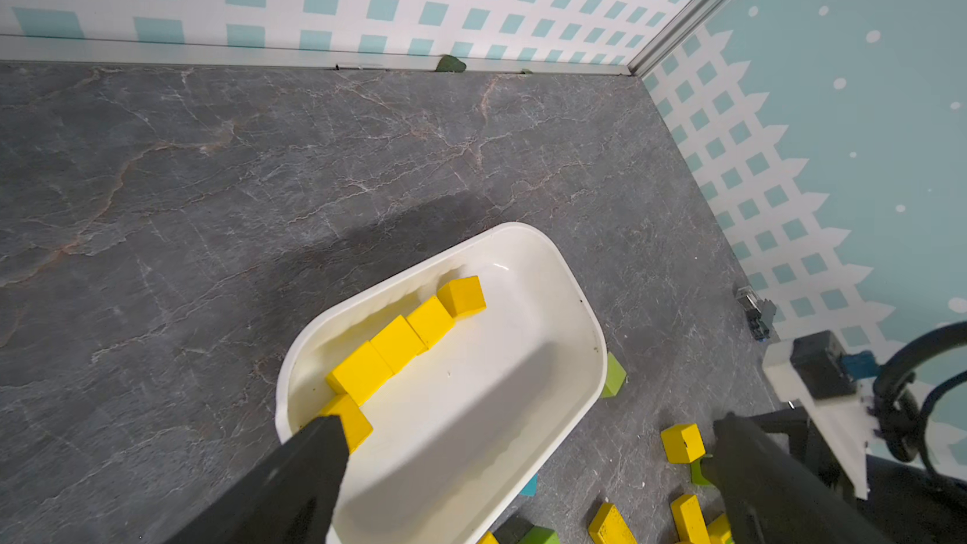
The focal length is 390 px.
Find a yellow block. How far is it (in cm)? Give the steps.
Position in the image: (357, 379)
Edges: (345, 358), (374, 391)
Size in pixels = √((374 − 345)² + (391 − 358)²) = 44 px
Real size ≈ 3.0 cm
Distance from the camera = focal length × real size ÷ size in pixels = 390 × 3.0 ÷ 44 = 26.6 cm
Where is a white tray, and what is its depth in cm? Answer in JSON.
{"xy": [481, 408], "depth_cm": 33.5}
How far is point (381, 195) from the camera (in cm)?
36.4
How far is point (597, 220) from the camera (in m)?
0.52
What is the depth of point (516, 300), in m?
0.40
